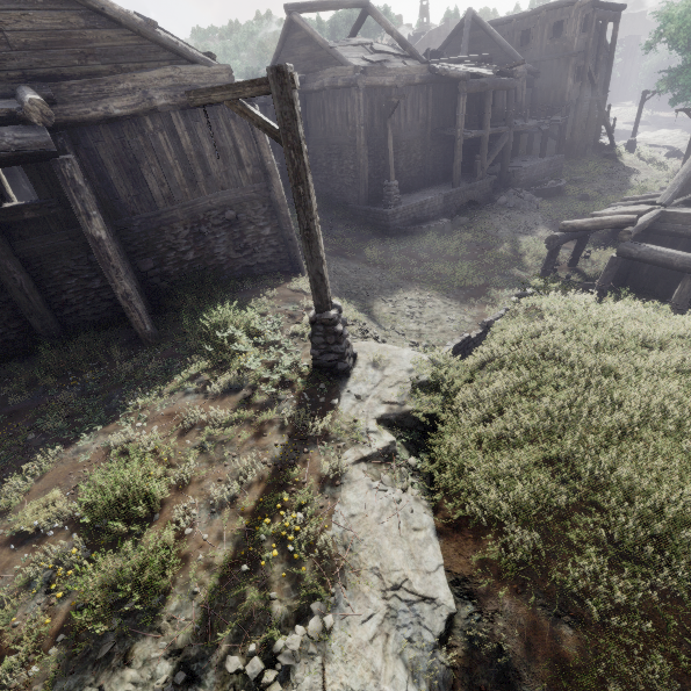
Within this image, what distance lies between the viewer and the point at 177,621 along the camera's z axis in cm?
383

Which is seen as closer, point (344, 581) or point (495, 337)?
point (344, 581)

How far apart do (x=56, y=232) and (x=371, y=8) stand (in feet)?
69.5

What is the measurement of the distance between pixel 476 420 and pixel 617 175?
31252mm

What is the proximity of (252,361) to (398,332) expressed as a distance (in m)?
6.50

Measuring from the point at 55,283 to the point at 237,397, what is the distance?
6.35 metres

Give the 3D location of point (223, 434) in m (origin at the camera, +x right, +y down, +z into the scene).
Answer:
(-1.97, 1.45, 6.04)

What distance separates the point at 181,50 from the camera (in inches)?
363

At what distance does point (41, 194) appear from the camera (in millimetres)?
8746

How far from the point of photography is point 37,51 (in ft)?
26.4

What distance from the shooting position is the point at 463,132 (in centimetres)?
1998

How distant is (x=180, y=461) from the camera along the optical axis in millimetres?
5711

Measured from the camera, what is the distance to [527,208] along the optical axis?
22056mm

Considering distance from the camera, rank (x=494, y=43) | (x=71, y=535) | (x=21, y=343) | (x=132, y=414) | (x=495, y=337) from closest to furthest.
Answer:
(x=71, y=535) < (x=132, y=414) < (x=495, y=337) < (x=21, y=343) < (x=494, y=43)

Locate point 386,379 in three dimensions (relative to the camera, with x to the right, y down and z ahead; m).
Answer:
(0.78, 0.65, 7.03)

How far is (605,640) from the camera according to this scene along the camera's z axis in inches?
129

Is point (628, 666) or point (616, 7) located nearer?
point (628, 666)

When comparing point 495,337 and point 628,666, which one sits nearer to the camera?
point 628,666

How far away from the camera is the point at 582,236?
15393 mm

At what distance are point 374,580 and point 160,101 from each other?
11.1m

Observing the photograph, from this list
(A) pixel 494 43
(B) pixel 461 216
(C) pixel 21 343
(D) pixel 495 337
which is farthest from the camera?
(A) pixel 494 43

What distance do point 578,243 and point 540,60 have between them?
20185 mm

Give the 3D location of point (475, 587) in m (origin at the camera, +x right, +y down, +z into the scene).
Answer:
(1.43, 2.65, 3.97)
